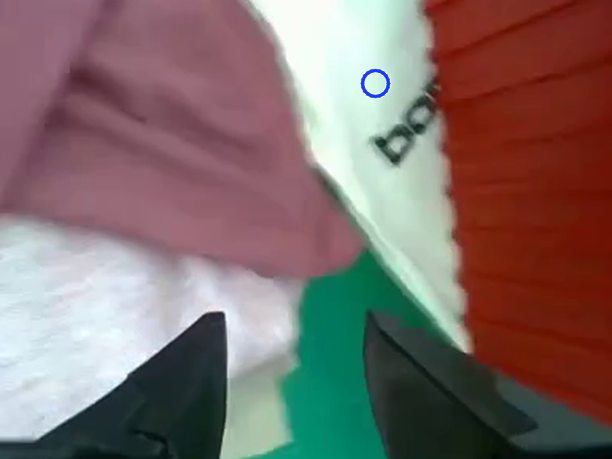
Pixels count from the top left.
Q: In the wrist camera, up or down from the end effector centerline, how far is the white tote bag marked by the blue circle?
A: Up by 0.044 meters
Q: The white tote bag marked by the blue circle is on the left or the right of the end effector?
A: Right
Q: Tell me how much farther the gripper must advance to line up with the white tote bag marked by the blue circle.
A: 0.265 meters
